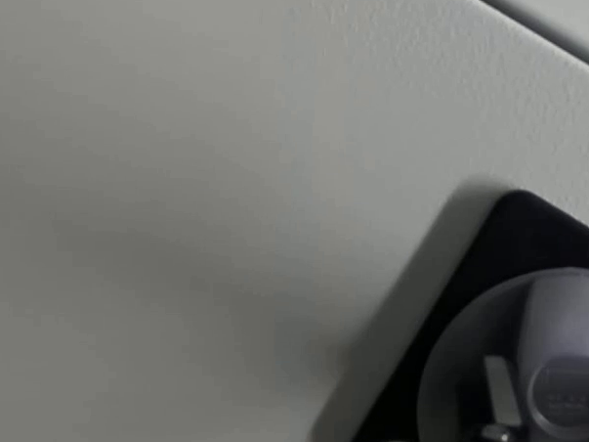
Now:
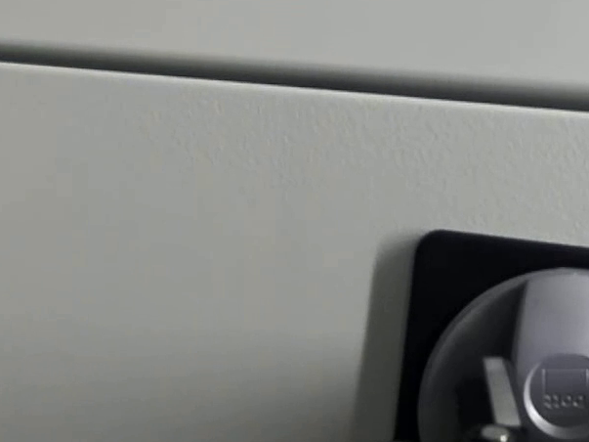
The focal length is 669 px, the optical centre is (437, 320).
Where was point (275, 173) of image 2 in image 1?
[392, 61]
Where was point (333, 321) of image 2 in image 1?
[385, 233]
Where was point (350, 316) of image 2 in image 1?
[403, 235]
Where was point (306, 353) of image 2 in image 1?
[343, 252]
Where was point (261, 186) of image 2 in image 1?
[371, 66]
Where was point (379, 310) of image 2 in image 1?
[435, 242]
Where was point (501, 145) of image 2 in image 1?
out of view
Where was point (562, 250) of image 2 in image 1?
out of view
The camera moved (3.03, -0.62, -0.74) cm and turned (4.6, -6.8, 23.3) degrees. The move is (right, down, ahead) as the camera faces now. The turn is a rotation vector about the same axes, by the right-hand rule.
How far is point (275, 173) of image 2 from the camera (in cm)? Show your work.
In image 1: (392, 61)
Lens distortion: small
Corrected for the turn = (392, 61) rotated by (-4.6, 6.8, -23.3) degrees = (385, 143)
Shift in x = 385 - 275 = 110 px
Pixels from centre = 385 - 437 = -52 px
Depth = (focal length * move right - pixels from centre * move ahead) / shift = (669 * 3.03 - (-52) * (-0.74)) / 110 = (2027.07 - 38.48) / 110 = 1988.59 / 110 = 18.1 cm
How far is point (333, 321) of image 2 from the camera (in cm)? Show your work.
In image 1: (385, 233)
Lens distortion: small
Corrected for the turn = (385, 233) rotated by (-4.6, 6.8, -23.3) degrees = (443, 298)
Shift in x = 443 - 333 = 110 px
Pixels from centre = 443 - 437 = 6 px
Depth = (focal length * move right - pixels from centre * move ahead) / shift = (669 * 3.03 - 6 * (-0.74)) / 110 = (2027.07 - (-4.44)) / 110 = 2031.51 / 110 = 18.5 cm
